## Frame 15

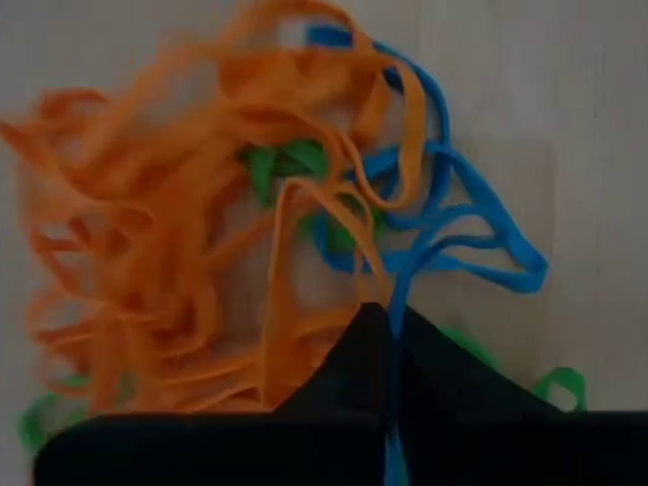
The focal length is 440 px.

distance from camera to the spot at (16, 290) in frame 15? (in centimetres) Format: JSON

{"value_cm": 14.2}

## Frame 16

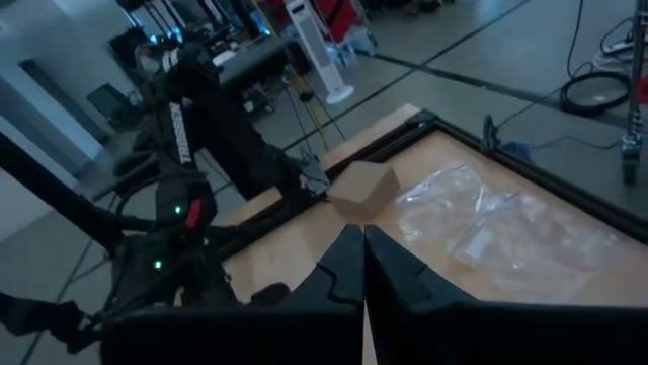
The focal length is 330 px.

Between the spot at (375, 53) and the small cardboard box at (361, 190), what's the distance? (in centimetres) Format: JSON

{"value_cm": 365.1}

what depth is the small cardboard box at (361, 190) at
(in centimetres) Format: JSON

{"value_cm": 63.6}

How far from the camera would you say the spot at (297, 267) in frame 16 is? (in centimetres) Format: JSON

{"value_cm": 63.6}

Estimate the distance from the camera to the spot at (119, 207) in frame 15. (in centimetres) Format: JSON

{"value_cm": 12.2}

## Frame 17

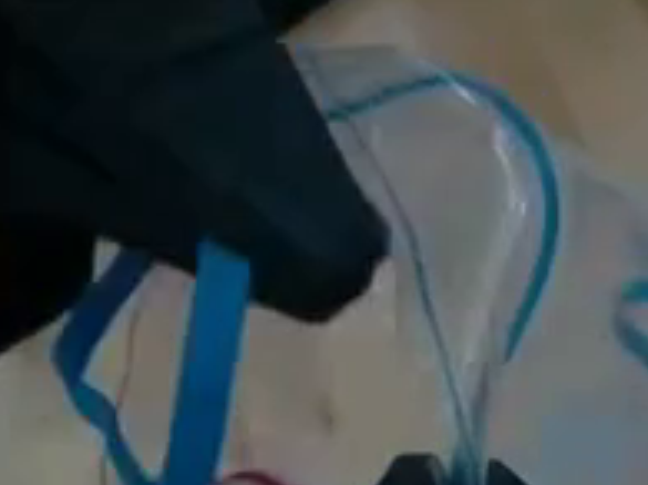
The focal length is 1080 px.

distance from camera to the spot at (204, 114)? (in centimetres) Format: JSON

{"value_cm": 12.5}

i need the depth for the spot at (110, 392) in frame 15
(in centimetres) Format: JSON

{"value_cm": 13.1}

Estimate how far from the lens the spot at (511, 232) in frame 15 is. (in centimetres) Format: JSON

{"value_cm": 13.0}

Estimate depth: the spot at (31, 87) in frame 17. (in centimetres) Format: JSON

{"value_cm": 13.1}

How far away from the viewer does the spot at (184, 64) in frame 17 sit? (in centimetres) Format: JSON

{"value_cm": 12.8}

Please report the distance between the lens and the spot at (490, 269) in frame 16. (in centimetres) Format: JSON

{"value_cm": 45.0}

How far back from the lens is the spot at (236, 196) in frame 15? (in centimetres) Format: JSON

{"value_cm": 13.3}

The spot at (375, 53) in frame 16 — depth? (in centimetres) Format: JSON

{"value_cm": 389.8}

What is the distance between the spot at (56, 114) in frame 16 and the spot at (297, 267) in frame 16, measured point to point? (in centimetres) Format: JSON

{"value_cm": 517.2}

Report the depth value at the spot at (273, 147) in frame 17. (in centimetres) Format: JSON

{"value_cm": 12.6}

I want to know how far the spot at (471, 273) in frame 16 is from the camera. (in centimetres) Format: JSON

{"value_cm": 46.0}

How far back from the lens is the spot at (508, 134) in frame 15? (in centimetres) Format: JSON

{"value_cm": 13.1}

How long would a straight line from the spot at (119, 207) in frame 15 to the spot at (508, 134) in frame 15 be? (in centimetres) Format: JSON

{"value_cm": 11.5}

